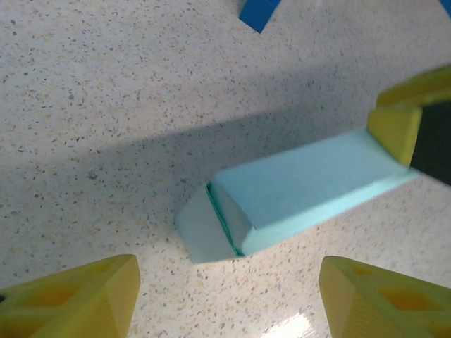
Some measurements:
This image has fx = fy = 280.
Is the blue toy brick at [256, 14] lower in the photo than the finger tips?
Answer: No.
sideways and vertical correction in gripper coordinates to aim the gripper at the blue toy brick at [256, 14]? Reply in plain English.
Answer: The gripper should go 28 mm to the right and 88 mm up.
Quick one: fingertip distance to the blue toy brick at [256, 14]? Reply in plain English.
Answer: Roughly 302 mm.
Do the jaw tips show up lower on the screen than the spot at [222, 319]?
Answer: No.
